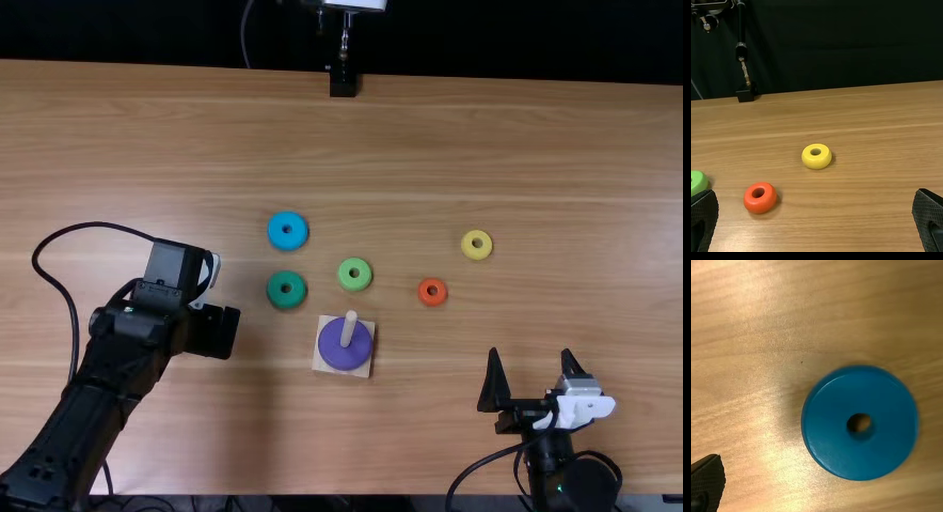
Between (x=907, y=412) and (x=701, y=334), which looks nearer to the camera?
(x=907, y=412)

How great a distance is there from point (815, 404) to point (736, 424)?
5.9 cm

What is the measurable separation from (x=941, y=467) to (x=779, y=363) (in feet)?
0.40

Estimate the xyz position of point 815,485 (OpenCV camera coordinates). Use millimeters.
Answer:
(0, 65, 156)

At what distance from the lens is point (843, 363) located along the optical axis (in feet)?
0.47

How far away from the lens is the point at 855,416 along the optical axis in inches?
5.69

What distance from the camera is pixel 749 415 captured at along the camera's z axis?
6.08 inches

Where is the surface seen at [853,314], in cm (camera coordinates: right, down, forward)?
(2.2, -4.2, 13.9)

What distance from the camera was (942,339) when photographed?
135mm

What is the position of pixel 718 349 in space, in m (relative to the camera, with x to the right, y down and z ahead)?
(-0.060, -0.023, 0.150)

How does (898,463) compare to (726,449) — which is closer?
(898,463)

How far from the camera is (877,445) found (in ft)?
0.42

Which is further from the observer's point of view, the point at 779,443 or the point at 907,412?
the point at 779,443

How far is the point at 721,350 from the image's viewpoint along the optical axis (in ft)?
0.49

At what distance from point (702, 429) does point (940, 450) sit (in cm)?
15.2

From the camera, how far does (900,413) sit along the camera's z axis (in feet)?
0.41

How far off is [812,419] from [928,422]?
0.237 feet

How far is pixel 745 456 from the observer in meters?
0.16

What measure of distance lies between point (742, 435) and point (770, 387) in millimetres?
37

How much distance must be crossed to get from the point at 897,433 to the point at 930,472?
0.149 feet

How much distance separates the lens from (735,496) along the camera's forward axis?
0.537 ft
